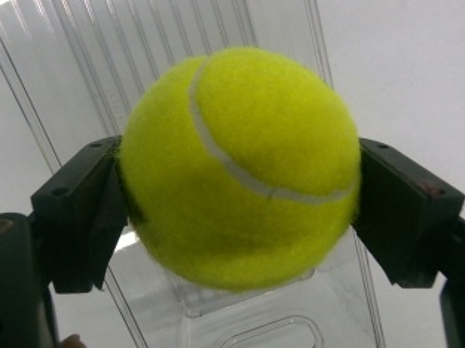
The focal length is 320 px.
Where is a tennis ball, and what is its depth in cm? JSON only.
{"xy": [238, 155], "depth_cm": 8.1}
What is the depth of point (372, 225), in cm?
9.7
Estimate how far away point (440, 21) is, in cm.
22.1
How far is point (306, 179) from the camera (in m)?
0.084
